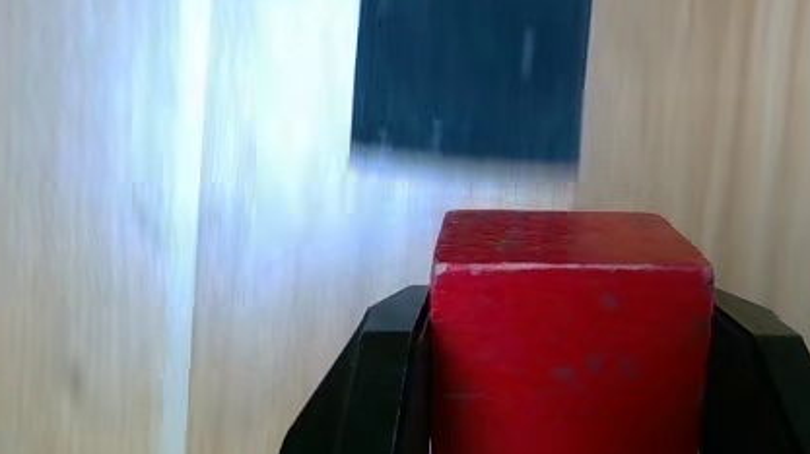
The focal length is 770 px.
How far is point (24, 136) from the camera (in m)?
0.146
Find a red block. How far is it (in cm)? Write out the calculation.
Pixel: (572, 319)
Endpoints: (434, 363), (704, 363)
Apparent size = 704 − 434 = 270 px
Real size ≈ 3.7 cm
Depth = focal length × real size ÷ apparent size = 770 × 3.7 ÷ 270 = 10.6 cm
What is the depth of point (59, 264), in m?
0.148
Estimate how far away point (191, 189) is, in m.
0.147
